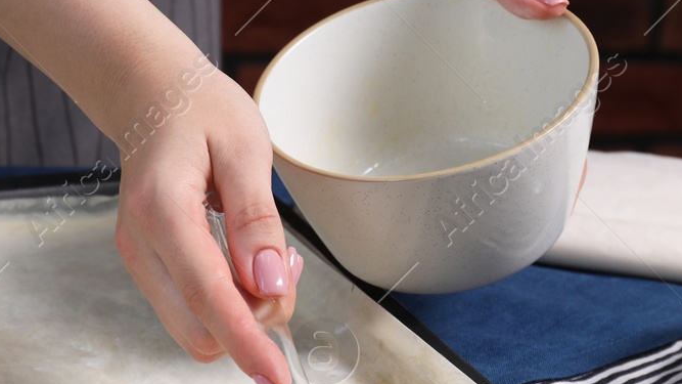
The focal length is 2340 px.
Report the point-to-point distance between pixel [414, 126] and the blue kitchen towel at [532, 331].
0.130 m.
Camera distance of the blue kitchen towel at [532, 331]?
1.126 m.
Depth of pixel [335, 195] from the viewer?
1.056 m.
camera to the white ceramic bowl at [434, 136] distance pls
1.194 m.
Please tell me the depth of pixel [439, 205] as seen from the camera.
1.046 m.
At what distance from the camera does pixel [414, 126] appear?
1.194 m.
